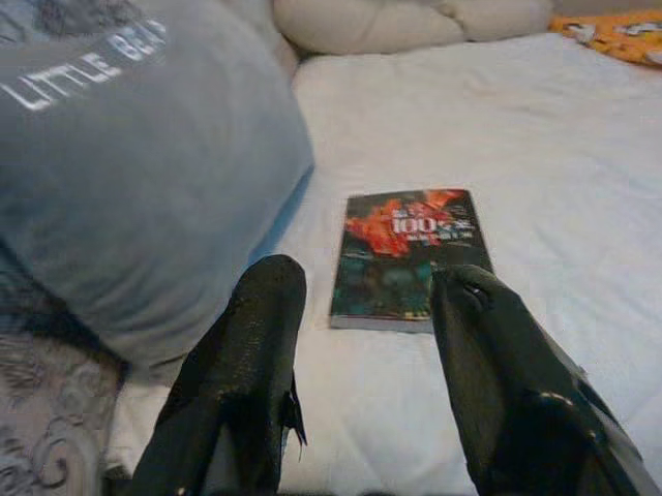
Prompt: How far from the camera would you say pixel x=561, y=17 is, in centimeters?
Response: 122.9 cm

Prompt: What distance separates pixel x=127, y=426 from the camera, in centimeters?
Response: 33.0 cm

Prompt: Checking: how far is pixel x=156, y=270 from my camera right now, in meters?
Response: 0.309 m

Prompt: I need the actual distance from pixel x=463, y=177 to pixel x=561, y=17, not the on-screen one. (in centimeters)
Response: 101.8 cm

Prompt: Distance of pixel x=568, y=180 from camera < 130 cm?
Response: yes

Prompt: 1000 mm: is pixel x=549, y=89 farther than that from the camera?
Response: no

